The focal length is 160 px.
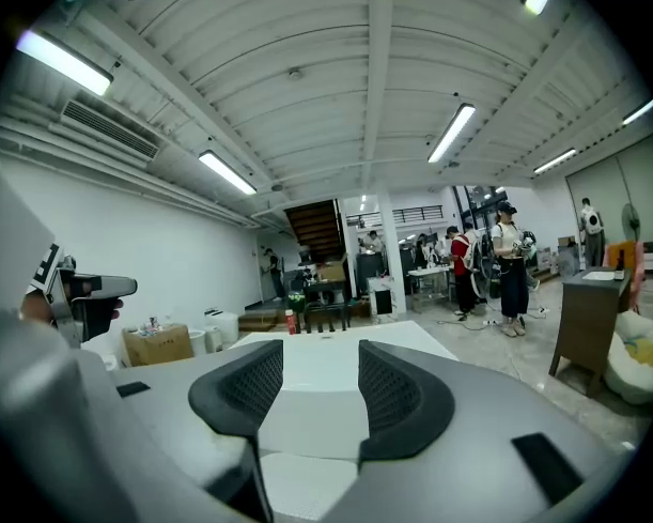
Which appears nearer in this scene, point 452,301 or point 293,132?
point 293,132

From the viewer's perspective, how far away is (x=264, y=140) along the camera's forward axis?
178.5cm

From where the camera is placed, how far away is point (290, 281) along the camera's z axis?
9.655 ft

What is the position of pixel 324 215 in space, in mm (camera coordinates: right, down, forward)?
(-55, -1208, 4167)

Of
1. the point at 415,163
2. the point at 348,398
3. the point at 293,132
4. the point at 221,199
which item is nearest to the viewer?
the point at 348,398

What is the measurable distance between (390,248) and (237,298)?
141.60 inches

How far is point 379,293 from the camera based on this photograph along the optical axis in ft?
8.82

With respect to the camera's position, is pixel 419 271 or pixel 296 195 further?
pixel 296 195

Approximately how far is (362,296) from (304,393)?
9.553ft

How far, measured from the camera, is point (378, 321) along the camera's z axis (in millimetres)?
2661

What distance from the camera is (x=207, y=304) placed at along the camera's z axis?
263.4 centimetres

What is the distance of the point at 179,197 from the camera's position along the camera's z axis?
188.6cm

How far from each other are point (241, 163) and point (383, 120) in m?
2.11

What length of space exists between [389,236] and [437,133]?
199.2 centimetres

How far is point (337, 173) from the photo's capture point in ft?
9.56

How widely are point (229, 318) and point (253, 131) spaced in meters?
2.88

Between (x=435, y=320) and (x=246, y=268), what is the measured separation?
14.383 feet

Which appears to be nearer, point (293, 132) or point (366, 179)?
point (293, 132)

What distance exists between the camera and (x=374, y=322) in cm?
274.3

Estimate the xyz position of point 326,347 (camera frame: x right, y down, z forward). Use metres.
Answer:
(0.002, 0.657, 1.159)

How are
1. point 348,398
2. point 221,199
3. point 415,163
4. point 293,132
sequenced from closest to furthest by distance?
point 348,398 < point 293,132 < point 415,163 < point 221,199

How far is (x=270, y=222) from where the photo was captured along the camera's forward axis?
4.22m

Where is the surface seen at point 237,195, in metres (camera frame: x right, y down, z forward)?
(-1.852, -1.396, 3.004)
